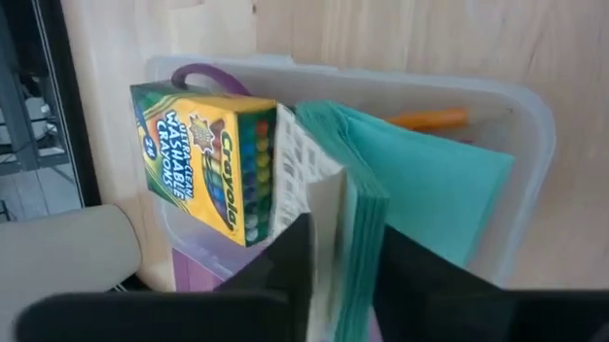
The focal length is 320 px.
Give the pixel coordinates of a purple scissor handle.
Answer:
(205, 76)

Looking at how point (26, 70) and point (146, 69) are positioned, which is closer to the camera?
point (146, 69)

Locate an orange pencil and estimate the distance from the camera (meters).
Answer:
(429, 119), 0.133 meters

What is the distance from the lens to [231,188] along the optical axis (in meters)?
0.156

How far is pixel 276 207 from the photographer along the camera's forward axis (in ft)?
0.510

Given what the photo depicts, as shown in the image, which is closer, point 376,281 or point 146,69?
point 376,281

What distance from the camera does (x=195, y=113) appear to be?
160 mm

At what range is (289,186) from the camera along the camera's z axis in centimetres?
13.2

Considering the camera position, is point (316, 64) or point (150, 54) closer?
point (316, 64)

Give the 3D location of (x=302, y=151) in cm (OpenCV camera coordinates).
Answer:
(-0.1, -0.7, 11.4)

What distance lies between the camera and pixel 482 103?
0.406 feet

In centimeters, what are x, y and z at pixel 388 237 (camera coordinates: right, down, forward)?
(2.3, 1.8, 8.4)

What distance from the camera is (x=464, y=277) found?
0.062 metres

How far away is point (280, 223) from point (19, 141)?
9.607 ft

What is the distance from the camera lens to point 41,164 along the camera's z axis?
2.399 metres

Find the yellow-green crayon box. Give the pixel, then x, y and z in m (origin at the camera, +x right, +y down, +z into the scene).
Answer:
(205, 162), at (-0.052, -0.004, 0.166)

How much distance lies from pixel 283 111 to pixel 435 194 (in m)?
0.070

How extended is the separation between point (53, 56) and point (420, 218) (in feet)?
1.390

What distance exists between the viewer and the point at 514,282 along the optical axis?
0.433 feet

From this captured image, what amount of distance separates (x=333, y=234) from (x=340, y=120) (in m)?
0.048
